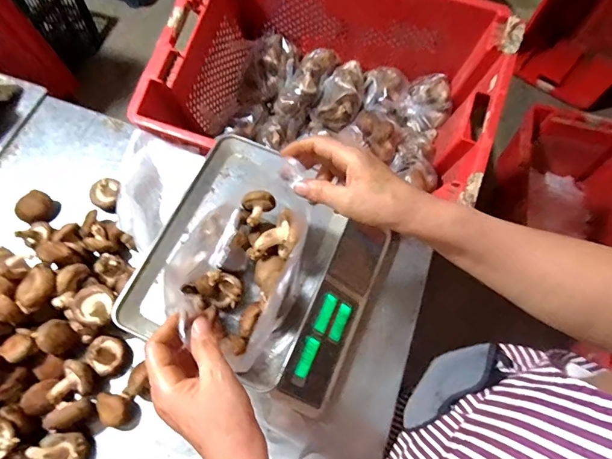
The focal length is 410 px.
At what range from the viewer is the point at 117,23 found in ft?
5.816

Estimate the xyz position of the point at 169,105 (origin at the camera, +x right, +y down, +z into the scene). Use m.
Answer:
(-0.249, -0.226, 0.750)

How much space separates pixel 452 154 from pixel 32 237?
0.737 metres

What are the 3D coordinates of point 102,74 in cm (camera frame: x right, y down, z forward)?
(-85.8, -65.0, 172.8)

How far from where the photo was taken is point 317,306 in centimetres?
59.2

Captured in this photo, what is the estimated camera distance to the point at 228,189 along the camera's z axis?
2.043ft

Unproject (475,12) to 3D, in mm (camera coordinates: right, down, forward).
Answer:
(297, -379, 719)

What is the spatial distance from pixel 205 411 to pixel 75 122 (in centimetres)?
65.7

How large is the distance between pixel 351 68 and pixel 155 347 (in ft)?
2.414

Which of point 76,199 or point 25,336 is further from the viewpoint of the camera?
point 76,199

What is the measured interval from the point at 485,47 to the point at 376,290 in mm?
490

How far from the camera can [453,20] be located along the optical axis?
29.77 inches

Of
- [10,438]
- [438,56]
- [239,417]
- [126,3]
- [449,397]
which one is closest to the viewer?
[239,417]

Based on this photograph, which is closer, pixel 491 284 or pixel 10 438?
pixel 491 284

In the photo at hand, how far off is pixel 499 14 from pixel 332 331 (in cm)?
60.7

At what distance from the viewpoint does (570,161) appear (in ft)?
4.885

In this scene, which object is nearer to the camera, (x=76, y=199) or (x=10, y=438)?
(x=10, y=438)

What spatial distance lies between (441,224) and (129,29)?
6.389 ft

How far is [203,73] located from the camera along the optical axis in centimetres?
82.8

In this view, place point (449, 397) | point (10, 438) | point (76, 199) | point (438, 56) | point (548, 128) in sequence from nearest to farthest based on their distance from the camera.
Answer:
1. point (449, 397)
2. point (10, 438)
3. point (76, 199)
4. point (438, 56)
5. point (548, 128)

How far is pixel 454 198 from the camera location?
692mm

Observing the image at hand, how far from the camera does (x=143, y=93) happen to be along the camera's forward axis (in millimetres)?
715

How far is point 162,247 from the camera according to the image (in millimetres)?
574
